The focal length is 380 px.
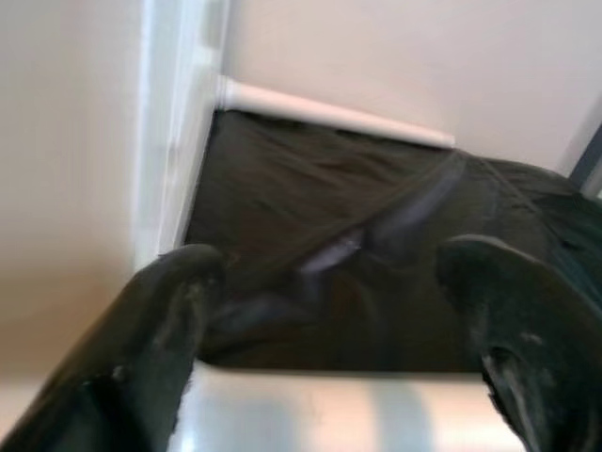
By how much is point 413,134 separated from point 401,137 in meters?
0.02

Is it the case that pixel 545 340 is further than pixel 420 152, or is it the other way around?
pixel 420 152

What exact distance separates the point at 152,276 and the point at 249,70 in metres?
0.54

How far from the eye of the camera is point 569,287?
0.07 m

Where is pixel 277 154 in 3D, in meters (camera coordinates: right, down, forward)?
(-0.027, -0.077, 0.439)

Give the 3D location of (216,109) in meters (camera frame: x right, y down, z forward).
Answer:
(-0.114, -0.152, 0.516)

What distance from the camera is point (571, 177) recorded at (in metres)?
0.62

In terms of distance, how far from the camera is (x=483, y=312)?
0.08 metres

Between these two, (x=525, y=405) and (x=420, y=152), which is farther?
(x=420, y=152)

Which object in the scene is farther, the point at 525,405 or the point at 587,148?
the point at 587,148

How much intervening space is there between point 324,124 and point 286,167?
161 millimetres

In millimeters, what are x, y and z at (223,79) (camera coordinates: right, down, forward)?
(-108, -197, 526)

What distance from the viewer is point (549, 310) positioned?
6.3 centimetres

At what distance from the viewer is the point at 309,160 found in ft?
1.46

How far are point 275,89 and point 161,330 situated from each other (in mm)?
552

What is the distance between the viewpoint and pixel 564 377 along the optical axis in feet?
0.20

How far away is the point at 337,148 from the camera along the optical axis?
1.634 ft

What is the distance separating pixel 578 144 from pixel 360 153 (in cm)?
40.9

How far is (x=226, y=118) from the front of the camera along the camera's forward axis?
508 mm

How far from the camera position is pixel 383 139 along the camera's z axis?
0.56m
